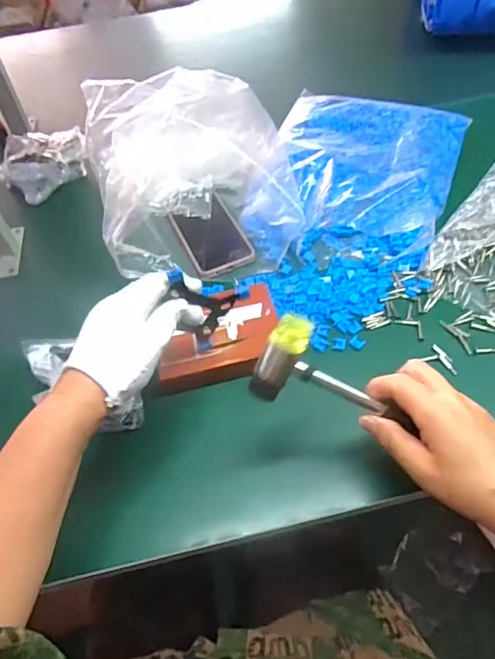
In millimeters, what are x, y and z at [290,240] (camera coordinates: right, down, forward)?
(56, -115, 621)

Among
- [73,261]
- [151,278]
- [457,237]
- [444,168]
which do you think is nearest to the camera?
[151,278]

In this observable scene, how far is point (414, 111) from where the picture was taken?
736 millimetres

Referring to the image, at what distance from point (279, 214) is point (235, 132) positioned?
0.223 m

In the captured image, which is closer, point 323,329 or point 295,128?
point 323,329

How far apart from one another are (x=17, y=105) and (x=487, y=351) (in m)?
0.839

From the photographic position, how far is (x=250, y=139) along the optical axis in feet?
2.514

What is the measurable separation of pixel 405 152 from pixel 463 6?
48.5 centimetres

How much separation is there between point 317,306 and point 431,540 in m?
0.811

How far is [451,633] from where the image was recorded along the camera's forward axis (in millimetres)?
1041

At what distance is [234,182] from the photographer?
28.04 inches

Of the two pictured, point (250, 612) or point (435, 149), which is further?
point (435, 149)

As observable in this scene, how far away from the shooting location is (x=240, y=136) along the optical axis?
769 millimetres

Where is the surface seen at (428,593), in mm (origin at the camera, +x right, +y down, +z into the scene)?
(404, 591, 1072)

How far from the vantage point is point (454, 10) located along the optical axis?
93.8cm

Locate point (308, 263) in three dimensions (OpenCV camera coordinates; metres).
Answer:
(0.079, -0.085, 0.619)

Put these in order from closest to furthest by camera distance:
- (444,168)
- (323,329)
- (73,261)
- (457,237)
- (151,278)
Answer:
1. (151,278)
2. (323,329)
3. (457,237)
4. (444,168)
5. (73,261)

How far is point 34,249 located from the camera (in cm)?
73.4

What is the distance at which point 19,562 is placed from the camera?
32.5 cm

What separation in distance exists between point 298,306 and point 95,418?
0.284m

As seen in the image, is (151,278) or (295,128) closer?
(151,278)

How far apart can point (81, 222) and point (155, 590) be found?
1.852ft

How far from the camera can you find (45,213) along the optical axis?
0.751 meters
